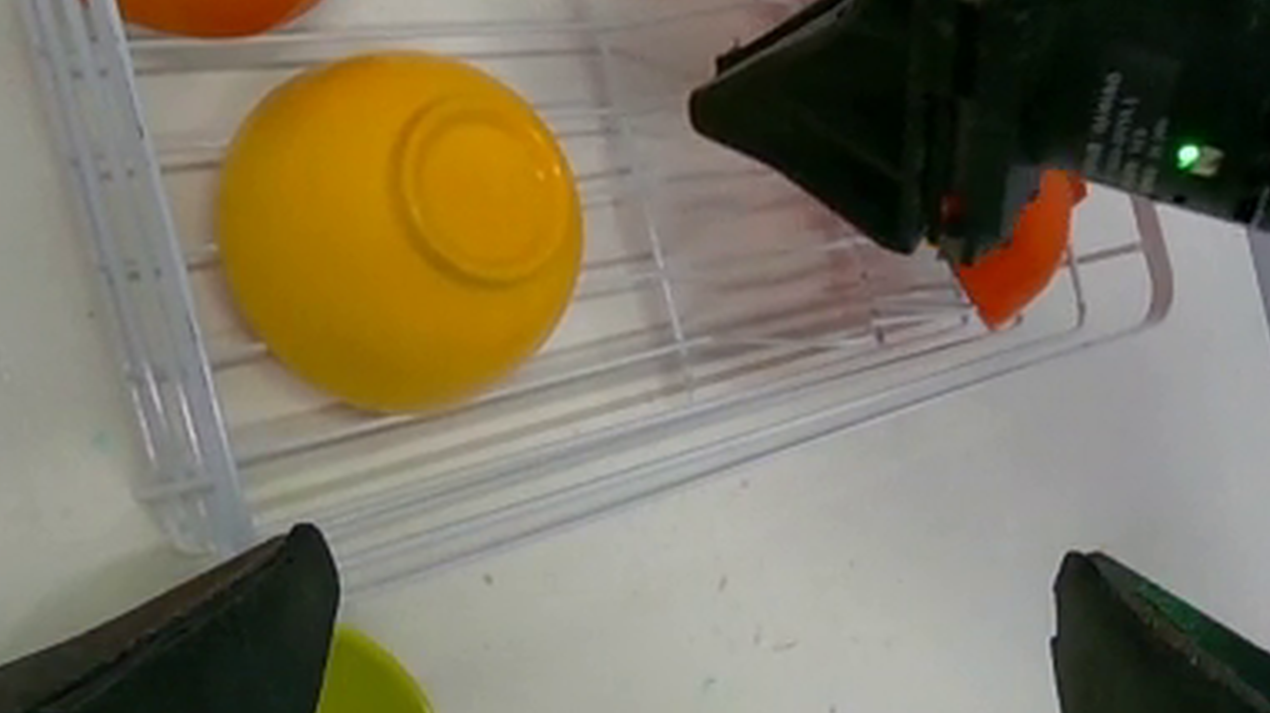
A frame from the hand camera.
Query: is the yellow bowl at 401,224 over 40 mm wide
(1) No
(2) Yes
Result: (2) Yes
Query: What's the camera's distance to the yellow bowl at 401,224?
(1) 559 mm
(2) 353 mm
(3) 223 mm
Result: (2) 353 mm
